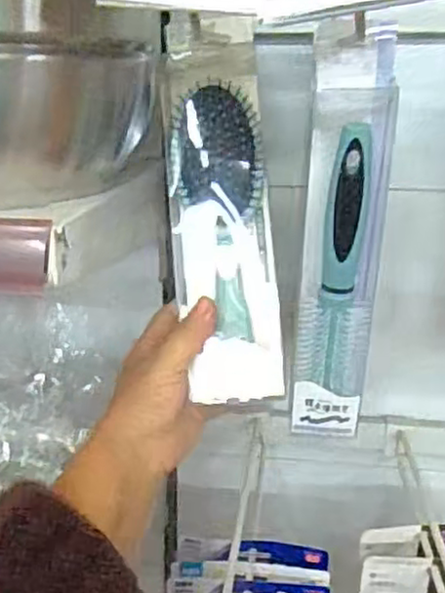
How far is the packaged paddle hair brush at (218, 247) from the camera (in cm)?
51.5
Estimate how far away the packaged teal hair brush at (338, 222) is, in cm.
44.1
